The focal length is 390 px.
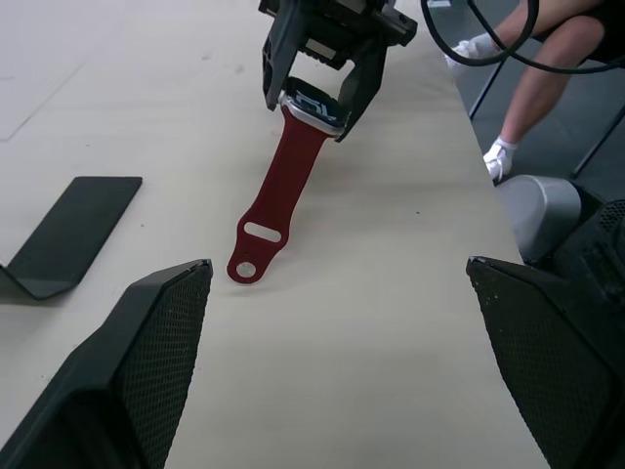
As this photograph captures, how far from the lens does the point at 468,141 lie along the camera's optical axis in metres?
0.310

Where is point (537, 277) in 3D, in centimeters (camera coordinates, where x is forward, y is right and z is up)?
(7.9, 4.8, -0.9)

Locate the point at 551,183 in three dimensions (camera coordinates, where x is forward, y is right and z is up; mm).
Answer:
(461, 297, 64)

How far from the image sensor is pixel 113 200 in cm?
29.6

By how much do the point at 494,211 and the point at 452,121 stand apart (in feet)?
0.367

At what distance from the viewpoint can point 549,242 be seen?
0.467m

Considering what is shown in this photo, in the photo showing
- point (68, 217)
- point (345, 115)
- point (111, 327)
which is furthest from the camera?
point (68, 217)

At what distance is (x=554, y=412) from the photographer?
6.8cm

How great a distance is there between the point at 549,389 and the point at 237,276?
178mm

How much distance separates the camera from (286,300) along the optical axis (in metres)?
0.212

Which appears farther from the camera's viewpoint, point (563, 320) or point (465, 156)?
point (465, 156)

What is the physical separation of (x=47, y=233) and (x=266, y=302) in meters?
0.185

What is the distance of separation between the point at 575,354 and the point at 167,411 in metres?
0.074

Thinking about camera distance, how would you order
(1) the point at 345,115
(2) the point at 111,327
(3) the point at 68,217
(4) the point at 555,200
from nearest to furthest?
(2) the point at 111,327
(1) the point at 345,115
(3) the point at 68,217
(4) the point at 555,200

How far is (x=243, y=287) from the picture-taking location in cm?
22.3

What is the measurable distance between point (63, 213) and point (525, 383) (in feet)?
1.049

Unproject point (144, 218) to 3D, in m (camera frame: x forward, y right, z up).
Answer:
(0.281, -0.122, 0.012)

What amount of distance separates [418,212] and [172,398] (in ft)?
0.696

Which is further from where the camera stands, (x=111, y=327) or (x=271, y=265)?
(x=271, y=265)

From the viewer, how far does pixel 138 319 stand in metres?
0.065

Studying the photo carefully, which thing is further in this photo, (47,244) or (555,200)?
(555,200)

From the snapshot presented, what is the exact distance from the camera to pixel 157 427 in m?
0.067

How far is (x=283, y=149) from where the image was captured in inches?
8.03
